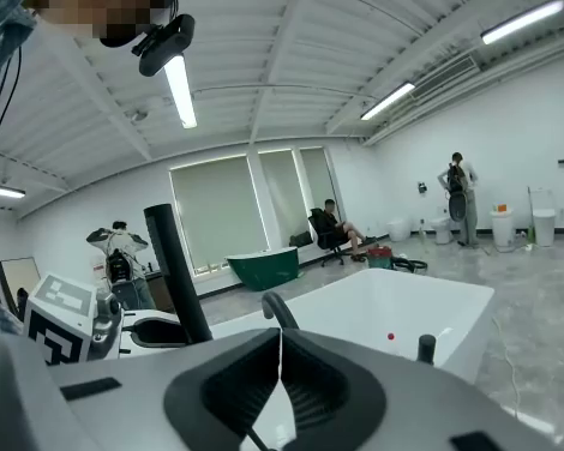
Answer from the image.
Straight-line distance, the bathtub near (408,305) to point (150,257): 12.3 feet.
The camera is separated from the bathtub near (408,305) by 2.6 feet.
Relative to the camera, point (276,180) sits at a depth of 12.5 feet.
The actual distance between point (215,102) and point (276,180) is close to 6.4 feet.
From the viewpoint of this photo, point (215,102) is 7.5 feet away.
